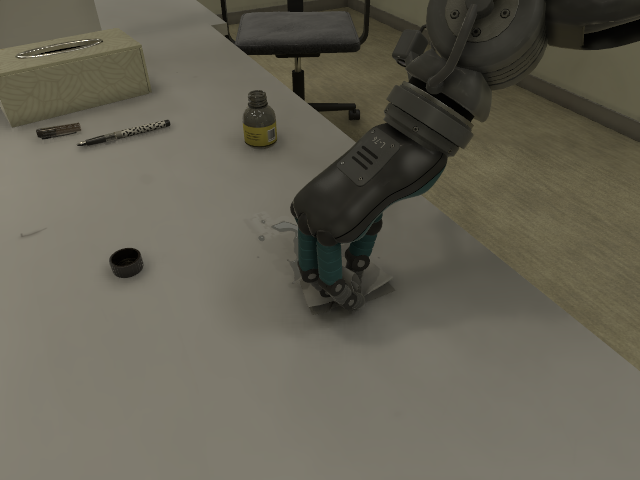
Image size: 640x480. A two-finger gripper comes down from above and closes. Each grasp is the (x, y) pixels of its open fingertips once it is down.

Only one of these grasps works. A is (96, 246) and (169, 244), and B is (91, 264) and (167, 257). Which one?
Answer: B

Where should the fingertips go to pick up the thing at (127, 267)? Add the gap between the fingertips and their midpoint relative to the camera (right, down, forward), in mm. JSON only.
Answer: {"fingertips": [[99, 274], [155, 258]], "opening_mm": 50, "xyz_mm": [-176, 24, 468]}

